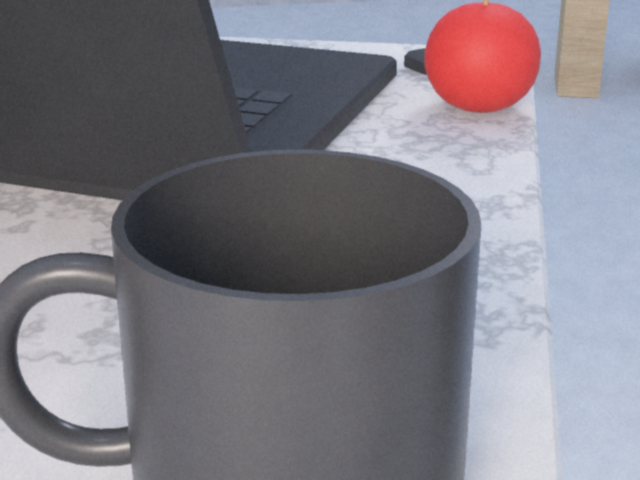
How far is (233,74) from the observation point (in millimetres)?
626

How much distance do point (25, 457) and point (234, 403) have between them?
111 mm

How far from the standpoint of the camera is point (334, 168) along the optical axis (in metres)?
0.30

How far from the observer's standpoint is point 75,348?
1.246 feet

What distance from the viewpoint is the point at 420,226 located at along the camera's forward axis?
0.970 ft

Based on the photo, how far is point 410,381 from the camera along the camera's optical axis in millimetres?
245

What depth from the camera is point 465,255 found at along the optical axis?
0.25m

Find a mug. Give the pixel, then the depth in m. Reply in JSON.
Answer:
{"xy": [268, 352], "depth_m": 0.233}

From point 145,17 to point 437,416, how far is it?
208 millimetres

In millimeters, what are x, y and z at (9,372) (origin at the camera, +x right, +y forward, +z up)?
(-77, 279, -33)

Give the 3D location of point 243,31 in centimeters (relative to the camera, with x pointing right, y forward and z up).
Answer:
(-24.8, 362.7, 67.5)

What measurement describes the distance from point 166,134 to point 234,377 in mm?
228

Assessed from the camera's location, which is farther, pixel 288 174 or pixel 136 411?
pixel 288 174

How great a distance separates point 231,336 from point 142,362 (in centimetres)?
3.1

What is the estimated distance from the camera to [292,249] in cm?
31.6

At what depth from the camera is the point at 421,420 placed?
0.828ft
